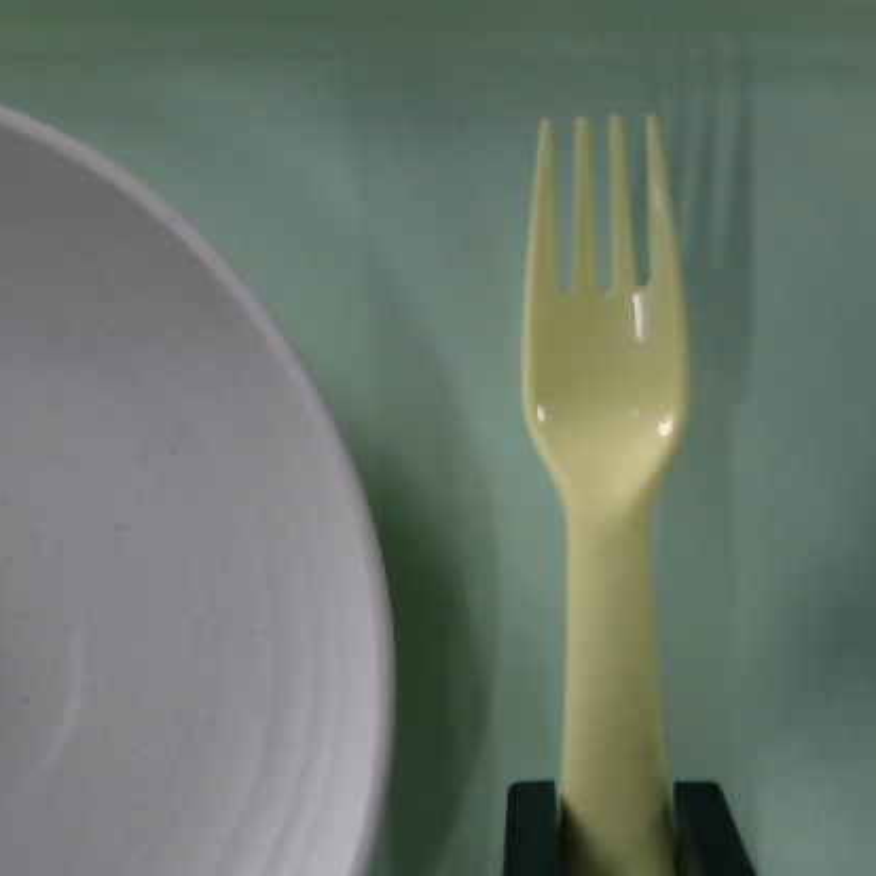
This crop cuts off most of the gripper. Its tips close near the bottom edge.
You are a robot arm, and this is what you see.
the plate near (125,599) forward separation from fingertips along the approach axis: 2 centimeters.
viewer distance to the mint-green rectangular tray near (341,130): 18 centimeters.
fingertip line-up move for the mint-green rectangular tray: Left 5 centimeters, up 12 centimeters.
the plate near (125,599) L/R of the jaws: Left.
